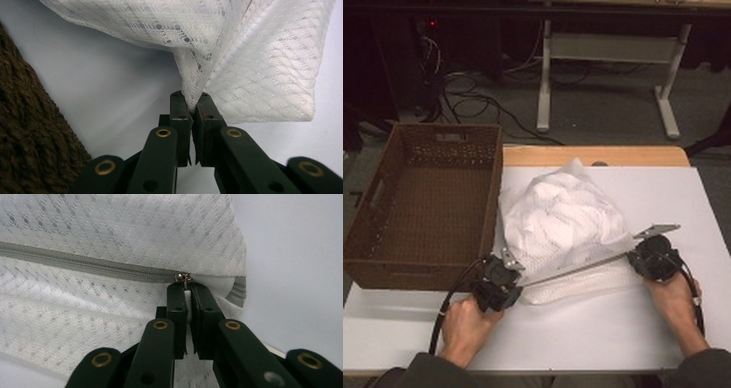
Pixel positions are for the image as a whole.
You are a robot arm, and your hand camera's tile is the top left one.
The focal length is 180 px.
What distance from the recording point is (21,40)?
12.9 centimetres

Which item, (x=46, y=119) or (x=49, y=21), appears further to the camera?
(x=49, y=21)

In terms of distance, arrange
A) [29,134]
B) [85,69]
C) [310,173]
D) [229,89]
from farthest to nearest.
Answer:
[85,69] > [229,89] > [29,134] > [310,173]

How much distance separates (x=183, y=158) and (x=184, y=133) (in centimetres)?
1.1

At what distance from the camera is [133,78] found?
4.88 inches

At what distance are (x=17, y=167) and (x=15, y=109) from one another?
2.9cm

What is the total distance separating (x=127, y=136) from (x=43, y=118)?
0.047 m

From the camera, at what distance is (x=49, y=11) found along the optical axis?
13.3 centimetres

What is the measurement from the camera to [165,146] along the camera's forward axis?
0.199 ft

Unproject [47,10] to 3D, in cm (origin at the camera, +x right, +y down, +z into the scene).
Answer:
(-9.5, -6.6, 13.3)

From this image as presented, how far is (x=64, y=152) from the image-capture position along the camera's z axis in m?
0.088

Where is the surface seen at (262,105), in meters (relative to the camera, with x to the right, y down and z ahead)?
(0.051, 0.005, 0.098)

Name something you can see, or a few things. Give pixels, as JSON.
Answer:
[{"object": "white mesh laundry bag", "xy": [250, 61]}]

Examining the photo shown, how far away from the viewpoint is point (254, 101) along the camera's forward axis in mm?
99

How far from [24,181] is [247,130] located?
0.116 metres

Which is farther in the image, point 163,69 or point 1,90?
point 163,69

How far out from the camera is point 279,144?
0.383 ft

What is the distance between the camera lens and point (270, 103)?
0.320 ft
